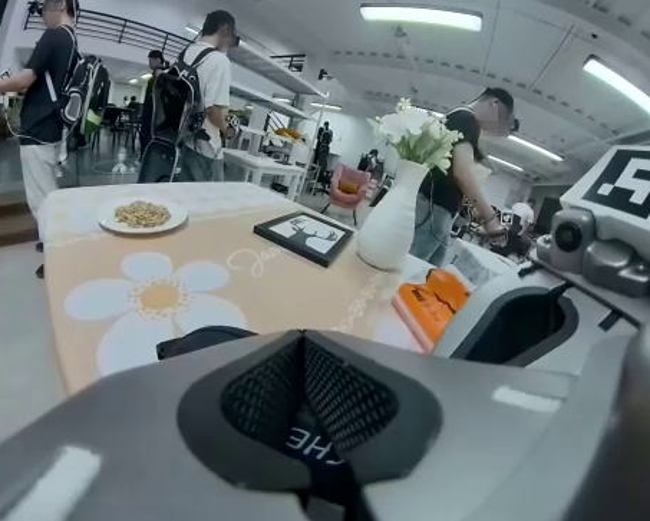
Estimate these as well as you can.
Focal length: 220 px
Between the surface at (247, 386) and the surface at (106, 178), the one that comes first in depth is the surface at (247, 386).
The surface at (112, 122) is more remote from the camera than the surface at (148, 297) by 208.1 centimetres.
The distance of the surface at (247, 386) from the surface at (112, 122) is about 490.3 centimetres.
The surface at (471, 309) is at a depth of 12.3 centimetres.
